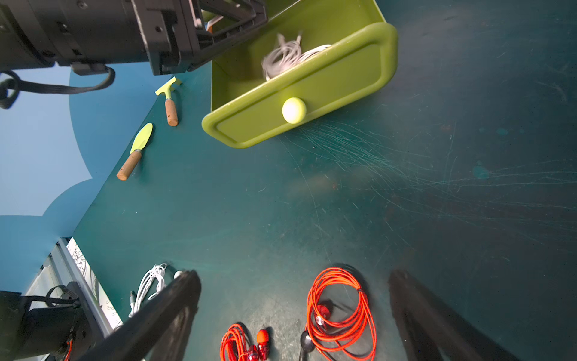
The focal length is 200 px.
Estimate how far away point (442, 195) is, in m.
0.20
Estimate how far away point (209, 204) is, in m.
0.35
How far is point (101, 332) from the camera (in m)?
0.34
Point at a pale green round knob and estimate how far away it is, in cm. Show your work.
Location: (293, 107)
Opposite edges: (282, 110), (306, 110)
Span in the image = 306 - 282 = 24 px
True span: about 2.4 cm
Depth = focal length * true span / span in the image = 200 * 2.4 / 24 = 20.0 cm
